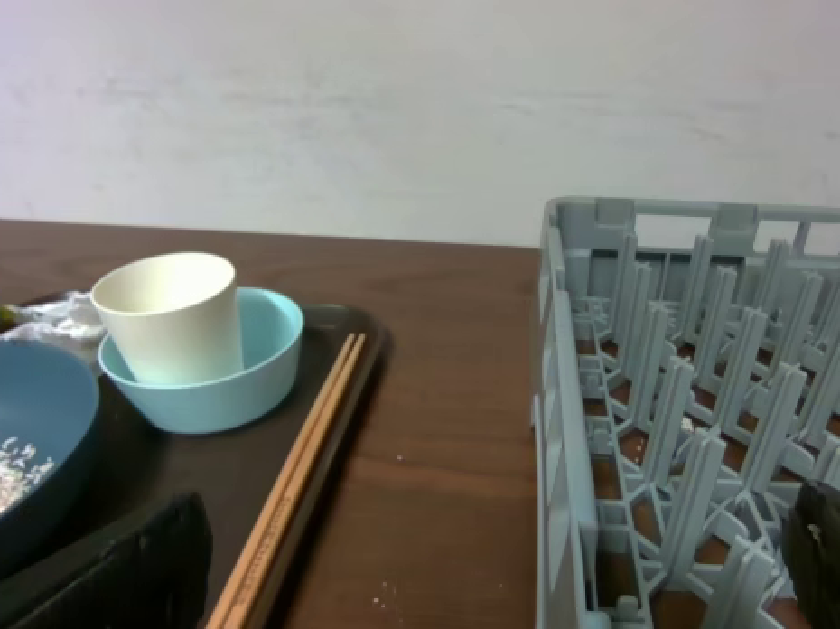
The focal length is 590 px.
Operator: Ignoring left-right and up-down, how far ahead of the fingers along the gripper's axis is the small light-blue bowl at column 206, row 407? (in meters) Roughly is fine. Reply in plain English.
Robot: In the gripper's forward direction, the gap from the tips to the small light-blue bowl at column 206, row 407 measures 0.22 meters.
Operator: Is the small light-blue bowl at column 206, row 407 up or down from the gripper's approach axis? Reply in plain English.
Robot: To aim directly at the small light-blue bowl at column 206, row 407, the end effector must shift, in its own frame, down.
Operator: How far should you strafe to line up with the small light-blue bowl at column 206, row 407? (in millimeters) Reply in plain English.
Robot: The side offset from the fingertips to the small light-blue bowl at column 206, row 407 works out to 167 millimeters to the left.
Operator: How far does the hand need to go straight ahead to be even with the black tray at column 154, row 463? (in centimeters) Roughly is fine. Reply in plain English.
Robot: Counting only the direction the gripper points, the black tray at column 154, row 463 is ahead of the jaw tips by 20 centimeters.
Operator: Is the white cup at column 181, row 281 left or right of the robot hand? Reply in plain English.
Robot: With the gripper as reference, the white cup at column 181, row 281 sits to the left.
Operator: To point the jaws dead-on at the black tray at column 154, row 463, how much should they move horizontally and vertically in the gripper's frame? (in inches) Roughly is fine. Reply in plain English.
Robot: The sideways and vertical offset from the gripper's axis to the black tray at column 154, row 463 is 8 inches to the left and 6 inches down.
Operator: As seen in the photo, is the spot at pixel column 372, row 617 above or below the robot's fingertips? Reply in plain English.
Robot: In the photo, the spot at pixel column 372, row 617 is below the robot's fingertips.
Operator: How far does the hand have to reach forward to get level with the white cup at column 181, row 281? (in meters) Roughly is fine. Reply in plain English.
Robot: The remaining forward travel before the fingers are even with the white cup at column 181, row 281 is 0.26 meters.
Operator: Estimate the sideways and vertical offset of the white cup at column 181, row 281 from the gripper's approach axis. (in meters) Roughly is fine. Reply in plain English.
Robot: To line the gripper up with the white cup at column 181, row 281 in its own frame, it should move 0.19 meters to the left and 0.05 meters down.
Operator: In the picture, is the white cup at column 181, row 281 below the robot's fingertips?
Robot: No.
